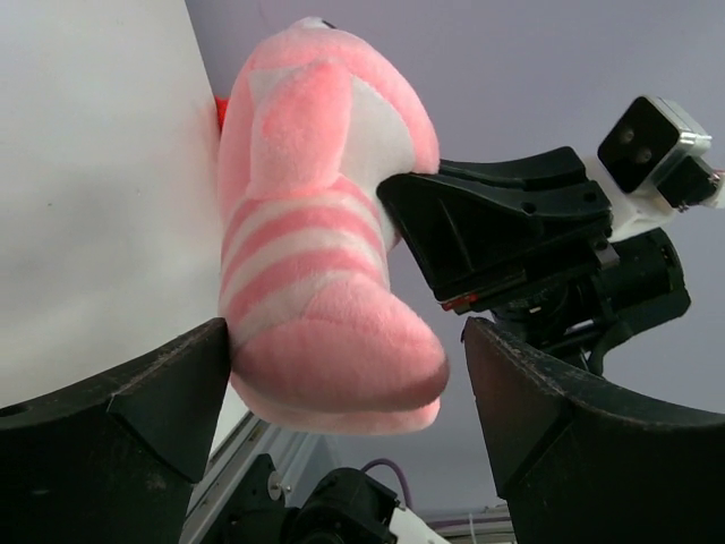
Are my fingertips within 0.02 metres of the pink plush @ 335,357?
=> no
